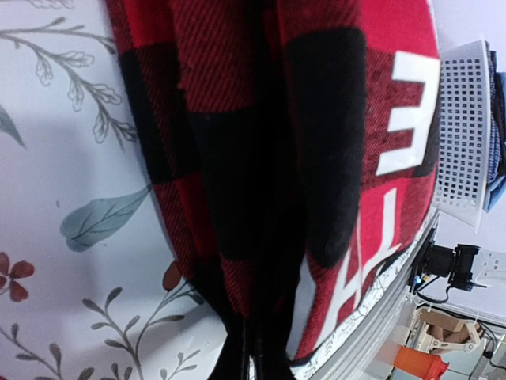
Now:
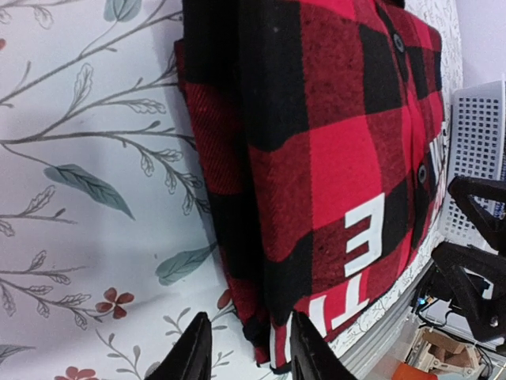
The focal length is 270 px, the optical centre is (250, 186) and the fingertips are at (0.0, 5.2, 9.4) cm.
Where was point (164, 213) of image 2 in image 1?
[66, 138]
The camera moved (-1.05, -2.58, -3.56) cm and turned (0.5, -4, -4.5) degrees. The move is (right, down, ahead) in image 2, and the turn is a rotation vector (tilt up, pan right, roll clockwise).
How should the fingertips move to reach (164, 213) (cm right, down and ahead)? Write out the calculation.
Same point in image 1: (66, 138)
Lens distortion: too large to triangulate
Depth by eye ≈ 9.8 cm
Right of the camera ≈ -3.3 cm
Down from the camera ≈ 1.0 cm
Offset = (right, down, depth) - fingertips = (-3.3, 1.0, 9.8) - (0.0, 5.2, 9.4) = (-3.3, -4.2, 0.4) cm
Between the fingers? no
